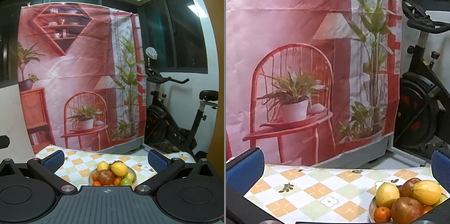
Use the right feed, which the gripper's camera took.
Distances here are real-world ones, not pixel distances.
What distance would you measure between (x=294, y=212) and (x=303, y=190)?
0.089 metres

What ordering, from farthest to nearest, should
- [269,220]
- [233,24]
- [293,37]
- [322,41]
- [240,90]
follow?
[322,41], [293,37], [240,90], [233,24], [269,220]

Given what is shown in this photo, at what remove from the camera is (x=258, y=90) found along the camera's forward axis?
38.70 inches

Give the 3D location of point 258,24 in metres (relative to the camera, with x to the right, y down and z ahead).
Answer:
(-0.300, -0.322, 0.906)

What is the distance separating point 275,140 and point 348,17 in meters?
0.654

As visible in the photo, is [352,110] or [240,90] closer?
[240,90]

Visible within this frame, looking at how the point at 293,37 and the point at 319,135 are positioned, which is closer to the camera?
the point at 293,37

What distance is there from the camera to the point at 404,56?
160.0 cm

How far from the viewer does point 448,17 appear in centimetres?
155.8

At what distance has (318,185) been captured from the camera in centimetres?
66.9

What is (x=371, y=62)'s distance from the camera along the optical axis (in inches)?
53.48

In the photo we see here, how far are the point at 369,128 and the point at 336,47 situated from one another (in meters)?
0.529

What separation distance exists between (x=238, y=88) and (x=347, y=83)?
555 mm

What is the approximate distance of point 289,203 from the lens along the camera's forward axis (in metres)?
0.593

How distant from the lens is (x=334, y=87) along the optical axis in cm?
123.8

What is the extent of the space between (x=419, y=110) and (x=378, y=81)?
34.1cm

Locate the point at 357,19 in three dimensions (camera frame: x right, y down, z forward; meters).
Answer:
(0.096, -0.453, 1.216)

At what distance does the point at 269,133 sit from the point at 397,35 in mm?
898

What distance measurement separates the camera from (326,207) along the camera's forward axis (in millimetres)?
585

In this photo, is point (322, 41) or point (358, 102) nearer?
point (322, 41)

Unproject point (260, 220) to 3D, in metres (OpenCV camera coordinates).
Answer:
(-0.022, 0.030, 0.066)

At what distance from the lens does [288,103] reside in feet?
3.583

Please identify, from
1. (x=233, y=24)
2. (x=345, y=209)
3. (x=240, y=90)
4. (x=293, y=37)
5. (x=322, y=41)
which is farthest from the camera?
(x=322, y=41)
